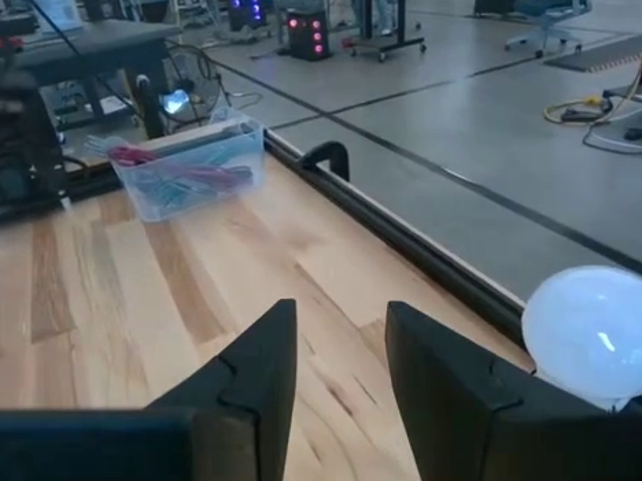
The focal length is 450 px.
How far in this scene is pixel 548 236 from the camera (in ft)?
6.478

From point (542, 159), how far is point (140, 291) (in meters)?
2.617

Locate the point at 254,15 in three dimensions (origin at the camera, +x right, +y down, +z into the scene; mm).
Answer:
(-827, -2781, 5477)

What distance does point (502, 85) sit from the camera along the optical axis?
3692 millimetres

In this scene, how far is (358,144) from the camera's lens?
295.4 centimetres

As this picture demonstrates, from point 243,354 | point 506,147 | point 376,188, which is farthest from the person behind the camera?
point 506,147

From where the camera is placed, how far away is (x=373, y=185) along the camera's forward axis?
2472mm

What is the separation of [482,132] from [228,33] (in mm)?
3838

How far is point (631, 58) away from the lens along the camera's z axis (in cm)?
383.0

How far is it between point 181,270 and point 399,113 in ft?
10.397

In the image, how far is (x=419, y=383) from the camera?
0.084 meters

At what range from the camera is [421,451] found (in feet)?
0.275

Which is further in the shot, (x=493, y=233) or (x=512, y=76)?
(x=512, y=76)

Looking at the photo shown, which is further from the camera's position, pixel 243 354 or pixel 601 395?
pixel 601 395

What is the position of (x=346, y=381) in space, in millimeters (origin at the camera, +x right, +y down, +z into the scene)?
(19, 108, 342)

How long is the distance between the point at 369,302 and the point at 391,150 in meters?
2.530

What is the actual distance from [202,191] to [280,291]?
219 millimetres

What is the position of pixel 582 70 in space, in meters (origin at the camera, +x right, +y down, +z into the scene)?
(2.167, -1.414, 3.801)

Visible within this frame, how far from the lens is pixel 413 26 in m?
5.448

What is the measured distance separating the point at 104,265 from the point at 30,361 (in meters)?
0.140

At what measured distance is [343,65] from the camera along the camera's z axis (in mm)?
4688

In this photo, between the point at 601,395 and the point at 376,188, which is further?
the point at 376,188

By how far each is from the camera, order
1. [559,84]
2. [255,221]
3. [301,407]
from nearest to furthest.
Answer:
[301,407] → [255,221] → [559,84]
